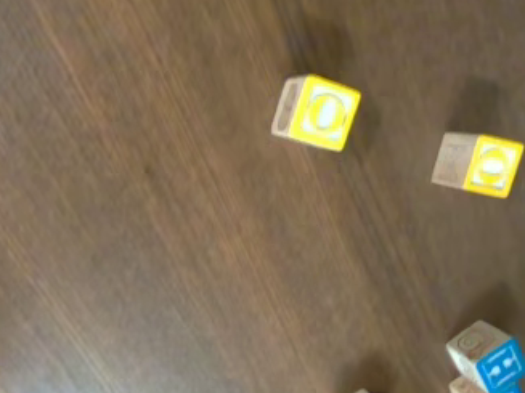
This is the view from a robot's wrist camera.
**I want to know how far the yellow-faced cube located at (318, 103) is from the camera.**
25.6 centimetres

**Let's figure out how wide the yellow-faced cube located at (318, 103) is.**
3.9 centimetres

